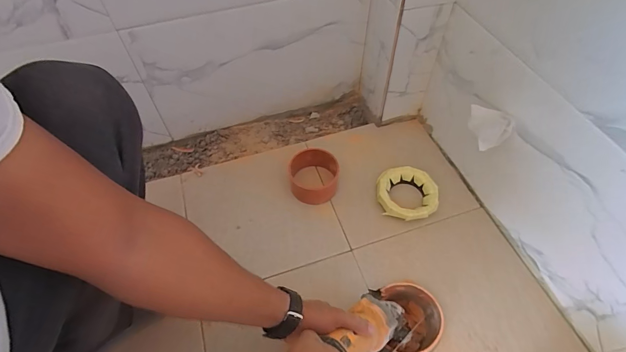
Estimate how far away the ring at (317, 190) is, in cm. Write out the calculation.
Edges: (313, 148), (313, 204)
Actual span ≈ 12.2 cm
Apparent span = 204 − 148 = 56 px
Focal length ≈ 340 px
Distance = focal length × actual span / apparent span = 340 × 12.2 / 56 = 74.1 cm
